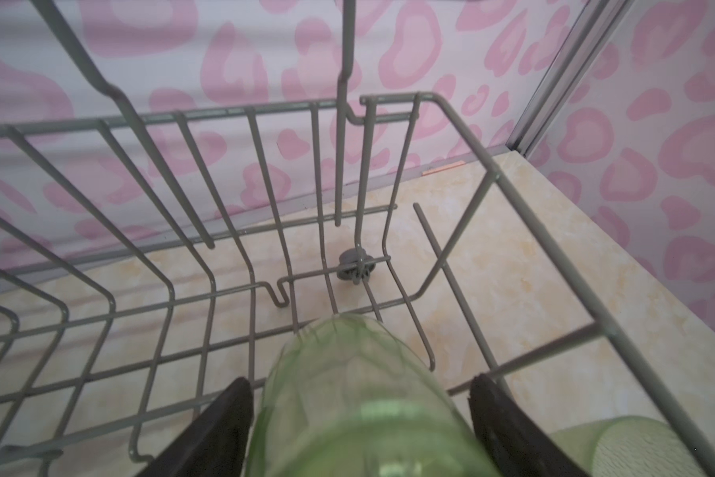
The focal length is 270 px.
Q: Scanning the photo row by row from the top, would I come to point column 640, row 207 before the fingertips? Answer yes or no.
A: Yes.
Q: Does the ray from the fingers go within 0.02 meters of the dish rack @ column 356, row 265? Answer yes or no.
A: No.
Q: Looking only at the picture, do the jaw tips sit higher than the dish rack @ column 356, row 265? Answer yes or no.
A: No.
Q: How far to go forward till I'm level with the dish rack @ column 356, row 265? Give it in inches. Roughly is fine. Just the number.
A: 5
